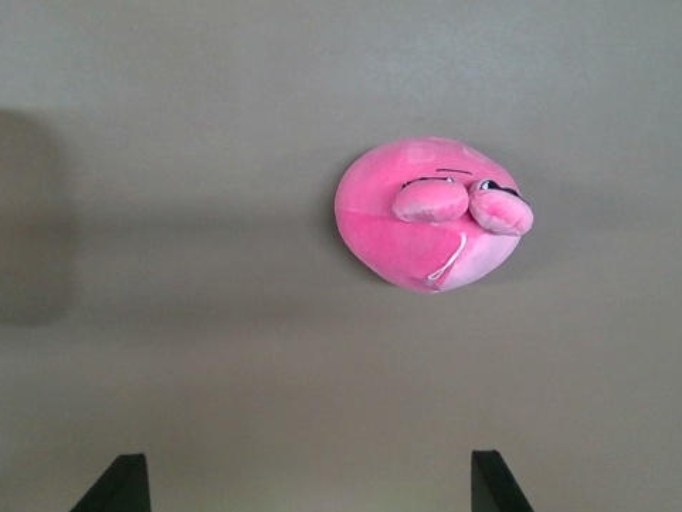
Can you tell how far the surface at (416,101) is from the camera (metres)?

0.60 m.

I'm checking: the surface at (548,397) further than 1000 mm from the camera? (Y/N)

N.

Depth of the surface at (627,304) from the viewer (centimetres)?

64 cm.

